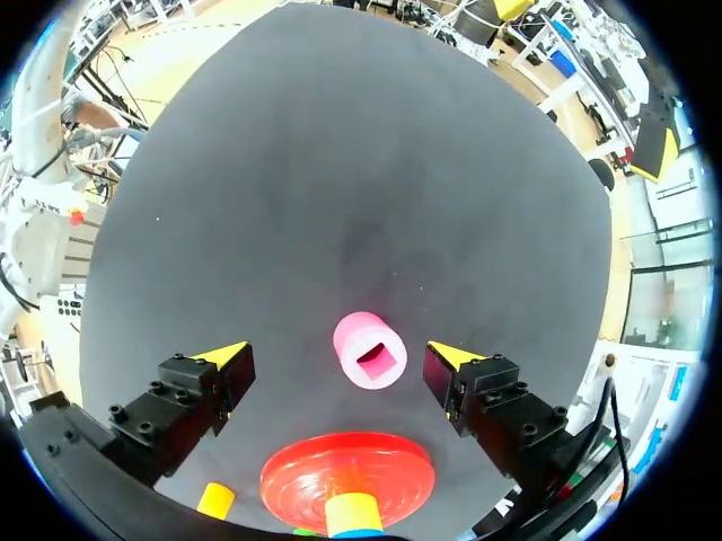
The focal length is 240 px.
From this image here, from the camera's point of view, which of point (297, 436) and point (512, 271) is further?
point (512, 271)

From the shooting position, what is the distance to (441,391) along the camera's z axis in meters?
0.078

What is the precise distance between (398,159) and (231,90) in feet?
0.583

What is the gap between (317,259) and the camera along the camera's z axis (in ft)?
0.546

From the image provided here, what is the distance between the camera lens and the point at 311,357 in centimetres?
16.2

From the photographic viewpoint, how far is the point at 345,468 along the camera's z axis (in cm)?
13.6

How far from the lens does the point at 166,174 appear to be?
0.159 metres

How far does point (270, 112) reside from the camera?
6.69 inches

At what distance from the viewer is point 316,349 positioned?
162 mm

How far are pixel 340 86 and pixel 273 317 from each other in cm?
20.8

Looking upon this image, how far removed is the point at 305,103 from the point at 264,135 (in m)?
0.047

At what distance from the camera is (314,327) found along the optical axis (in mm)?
163

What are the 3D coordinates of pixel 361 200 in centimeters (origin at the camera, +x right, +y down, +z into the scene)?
(1.0, -4.7, 17.2)

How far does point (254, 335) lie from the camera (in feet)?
0.523

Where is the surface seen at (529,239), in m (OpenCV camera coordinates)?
(0.177, -0.023, 0.182)

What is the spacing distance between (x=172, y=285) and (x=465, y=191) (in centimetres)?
25.6

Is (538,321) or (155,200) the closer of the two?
(155,200)

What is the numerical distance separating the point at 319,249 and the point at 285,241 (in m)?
0.025

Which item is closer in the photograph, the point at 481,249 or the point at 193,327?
the point at 193,327

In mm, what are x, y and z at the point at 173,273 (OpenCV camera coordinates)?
(-141, 8, 156)

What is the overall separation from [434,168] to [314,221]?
0.109 metres
